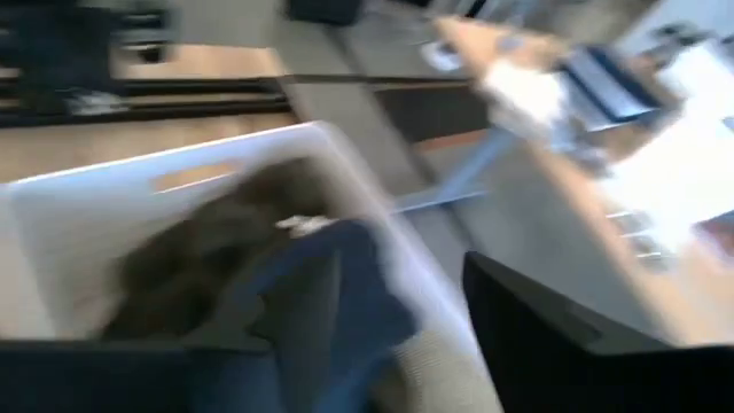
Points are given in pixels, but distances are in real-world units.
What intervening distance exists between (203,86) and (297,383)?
2.262 ft

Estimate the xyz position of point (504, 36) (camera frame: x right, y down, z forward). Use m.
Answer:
(0.453, -0.570, 1.230)

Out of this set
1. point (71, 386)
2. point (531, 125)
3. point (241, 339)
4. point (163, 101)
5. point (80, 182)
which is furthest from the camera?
point (531, 125)

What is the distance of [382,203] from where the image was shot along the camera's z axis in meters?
0.397

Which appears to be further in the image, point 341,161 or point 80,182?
point 341,161

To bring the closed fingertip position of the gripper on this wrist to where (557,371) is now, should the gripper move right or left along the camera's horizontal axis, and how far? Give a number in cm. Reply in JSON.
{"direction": "right", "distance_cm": 2.1}

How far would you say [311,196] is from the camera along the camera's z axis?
412mm

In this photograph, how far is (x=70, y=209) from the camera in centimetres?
30.2

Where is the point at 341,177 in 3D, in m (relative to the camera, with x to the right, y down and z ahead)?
(-0.030, -0.035, 0.425)

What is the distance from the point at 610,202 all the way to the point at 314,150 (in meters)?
0.859

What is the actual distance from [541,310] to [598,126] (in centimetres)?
120.6

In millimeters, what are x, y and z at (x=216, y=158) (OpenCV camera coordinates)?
(-148, -48, 364)

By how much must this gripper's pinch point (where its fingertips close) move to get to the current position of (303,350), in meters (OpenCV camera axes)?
(-0.022, 0.008, -0.041)

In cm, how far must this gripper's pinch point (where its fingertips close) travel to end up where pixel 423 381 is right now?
33.0

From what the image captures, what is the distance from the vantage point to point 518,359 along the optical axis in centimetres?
7.4

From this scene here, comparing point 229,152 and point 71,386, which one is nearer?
point 71,386

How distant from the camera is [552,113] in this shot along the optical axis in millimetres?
1011

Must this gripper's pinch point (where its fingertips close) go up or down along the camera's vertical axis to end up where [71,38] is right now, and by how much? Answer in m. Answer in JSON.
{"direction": "up", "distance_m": 0.144}

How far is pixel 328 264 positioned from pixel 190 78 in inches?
27.22

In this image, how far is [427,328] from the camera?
0.404 meters

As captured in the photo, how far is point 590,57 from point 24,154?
136.5 centimetres

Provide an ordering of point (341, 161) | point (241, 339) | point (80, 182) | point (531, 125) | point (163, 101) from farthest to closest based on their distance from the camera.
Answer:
point (531, 125) > point (163, 101) > point (341, 161) > point (80, 182) > point (241, 339)

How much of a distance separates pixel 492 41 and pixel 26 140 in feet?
3.929

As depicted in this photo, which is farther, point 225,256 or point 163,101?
point 163,101

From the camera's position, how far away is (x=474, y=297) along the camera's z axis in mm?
95

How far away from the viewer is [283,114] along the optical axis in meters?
0.709

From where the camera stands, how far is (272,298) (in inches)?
2.86
